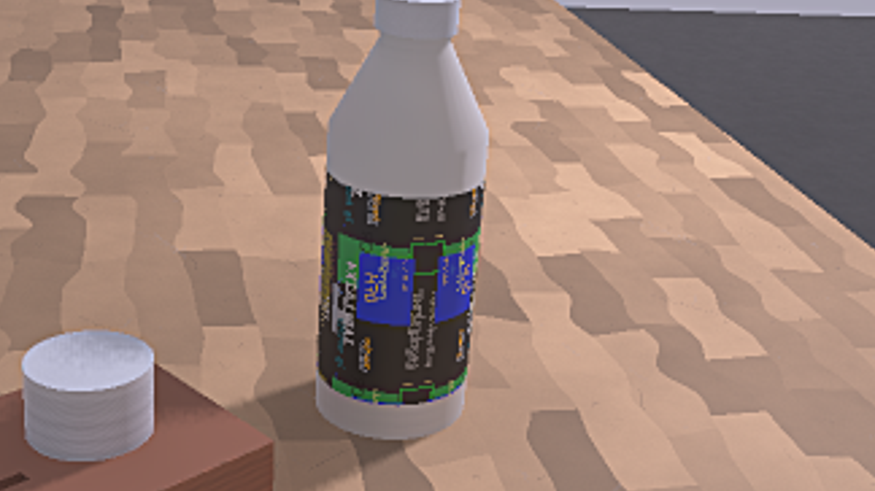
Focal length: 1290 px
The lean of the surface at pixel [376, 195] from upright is 1 deg.
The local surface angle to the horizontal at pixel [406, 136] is 63 deg.
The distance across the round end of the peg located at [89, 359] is 4 centimetres.
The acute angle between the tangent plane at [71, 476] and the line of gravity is 89 deg.
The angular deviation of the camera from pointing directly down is 67 deg.
